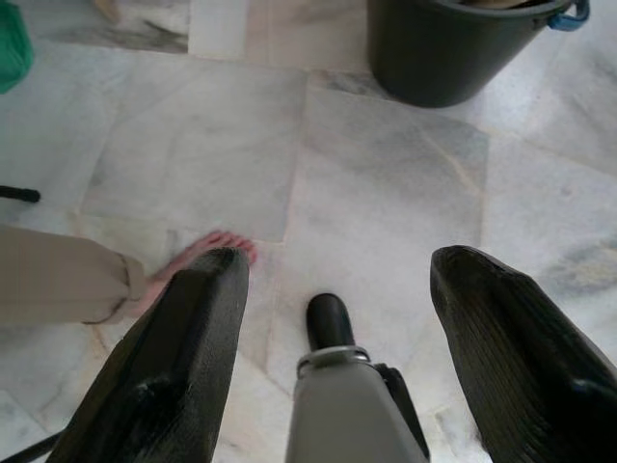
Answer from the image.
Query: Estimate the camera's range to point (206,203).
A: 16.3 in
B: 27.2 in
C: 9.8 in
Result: B: 27.2 in
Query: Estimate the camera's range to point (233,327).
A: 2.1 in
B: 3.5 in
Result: B: 3.5 in
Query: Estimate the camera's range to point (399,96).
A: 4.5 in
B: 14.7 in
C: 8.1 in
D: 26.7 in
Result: D: 26.7 in
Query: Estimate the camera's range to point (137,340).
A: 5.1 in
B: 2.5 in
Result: B: 2.5 in
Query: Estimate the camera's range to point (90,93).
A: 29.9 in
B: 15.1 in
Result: A: 29.9 in
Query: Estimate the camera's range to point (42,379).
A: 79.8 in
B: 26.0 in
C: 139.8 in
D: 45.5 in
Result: B: 26.0 in
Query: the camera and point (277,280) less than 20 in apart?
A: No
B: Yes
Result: A: No
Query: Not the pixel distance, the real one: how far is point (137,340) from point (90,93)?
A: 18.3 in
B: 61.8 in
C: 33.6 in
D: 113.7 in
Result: C: 33.6 in
